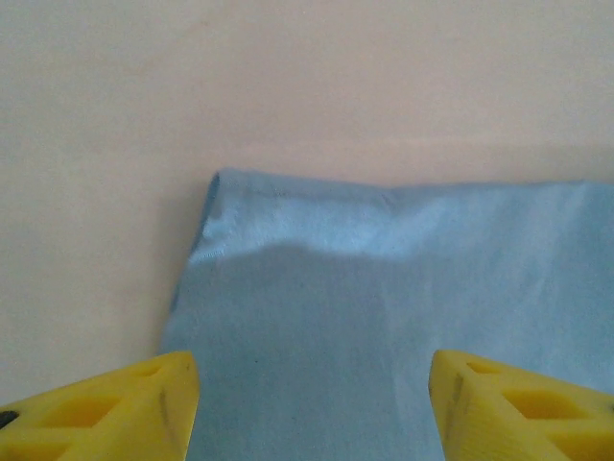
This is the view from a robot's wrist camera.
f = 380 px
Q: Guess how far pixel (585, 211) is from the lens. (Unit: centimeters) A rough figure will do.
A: Pixel (585, 211) sits about 16 centimeters away.
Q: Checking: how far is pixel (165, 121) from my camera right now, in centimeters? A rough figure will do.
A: Looks like 12 centimeters.
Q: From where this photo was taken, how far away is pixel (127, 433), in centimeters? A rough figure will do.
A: I'd say 6 centimeters.
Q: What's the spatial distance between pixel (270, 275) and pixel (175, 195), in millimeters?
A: 39 millimeters or so.
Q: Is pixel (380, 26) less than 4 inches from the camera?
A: no
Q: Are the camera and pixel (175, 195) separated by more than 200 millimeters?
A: no
